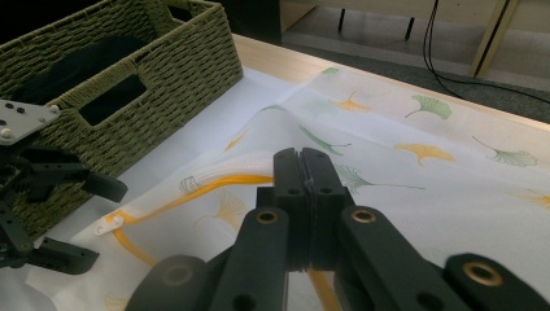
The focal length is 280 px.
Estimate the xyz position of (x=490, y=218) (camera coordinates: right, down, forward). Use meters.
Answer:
(0.196, 0.057, 0.253)

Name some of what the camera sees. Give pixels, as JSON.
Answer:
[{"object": "orange zip", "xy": [196, 195]}]

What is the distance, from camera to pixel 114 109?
370 mm

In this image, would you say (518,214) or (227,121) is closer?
(518,214)

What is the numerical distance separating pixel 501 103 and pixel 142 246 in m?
1.476

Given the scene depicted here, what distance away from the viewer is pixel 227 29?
0.414 meters

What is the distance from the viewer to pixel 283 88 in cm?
43.3

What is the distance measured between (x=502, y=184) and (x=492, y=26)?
4.373 feet

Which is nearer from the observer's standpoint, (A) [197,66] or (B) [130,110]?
(B) [130,110]

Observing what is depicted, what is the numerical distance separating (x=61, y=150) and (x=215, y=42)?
9.44 inches

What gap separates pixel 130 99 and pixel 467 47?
1.675m

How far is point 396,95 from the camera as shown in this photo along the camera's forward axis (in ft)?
1.258

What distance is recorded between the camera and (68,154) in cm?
29.0

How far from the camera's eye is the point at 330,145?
1.125 feet

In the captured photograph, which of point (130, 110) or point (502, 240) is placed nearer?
point (502, 240)

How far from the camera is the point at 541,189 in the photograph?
0.261 m

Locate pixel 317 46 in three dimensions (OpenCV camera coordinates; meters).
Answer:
(0.262, -0.673, 1.731)

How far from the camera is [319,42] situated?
5.756 ft
